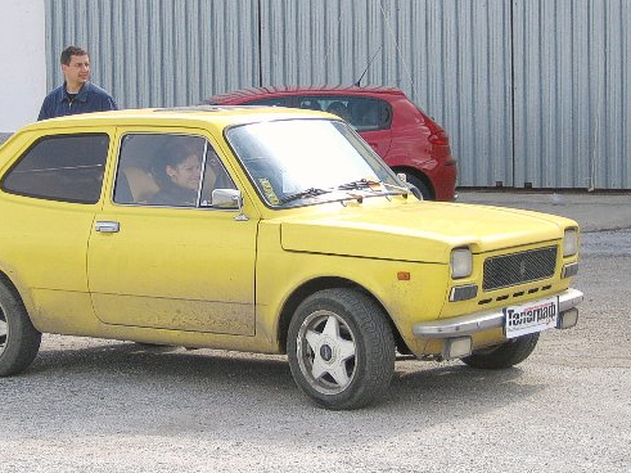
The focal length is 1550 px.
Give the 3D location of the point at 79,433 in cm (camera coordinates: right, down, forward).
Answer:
(-111, 93, 729)

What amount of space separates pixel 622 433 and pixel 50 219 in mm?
3436

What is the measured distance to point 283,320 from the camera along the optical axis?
7.90 m

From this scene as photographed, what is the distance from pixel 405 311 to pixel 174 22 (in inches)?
633

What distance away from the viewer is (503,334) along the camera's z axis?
772cm

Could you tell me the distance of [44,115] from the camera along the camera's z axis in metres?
10.8

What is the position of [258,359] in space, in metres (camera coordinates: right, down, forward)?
(-0.34, 0.73, 9.22)

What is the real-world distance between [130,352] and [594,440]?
3.59 metres

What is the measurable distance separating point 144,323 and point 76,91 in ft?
9.82

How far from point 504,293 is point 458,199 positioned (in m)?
12.2

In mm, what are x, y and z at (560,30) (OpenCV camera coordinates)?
(3135, -2635, 19760)

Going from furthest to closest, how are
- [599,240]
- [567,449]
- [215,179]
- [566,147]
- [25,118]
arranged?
[25,118] → [566,147] → [599,240] → [215,179] → [567,449]

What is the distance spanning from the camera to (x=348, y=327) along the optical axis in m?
7.51

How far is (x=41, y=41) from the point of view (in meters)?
24.0

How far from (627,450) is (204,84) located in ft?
54.2

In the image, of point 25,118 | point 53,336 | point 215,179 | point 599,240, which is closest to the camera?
point 215,179

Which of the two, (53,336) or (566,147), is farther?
(566,147)

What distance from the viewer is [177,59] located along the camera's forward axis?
22.9 meters

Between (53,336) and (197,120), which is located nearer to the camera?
(197,120)

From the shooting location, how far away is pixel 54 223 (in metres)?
8.63

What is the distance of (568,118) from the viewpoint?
19795mm

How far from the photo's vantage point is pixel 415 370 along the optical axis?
8.70m
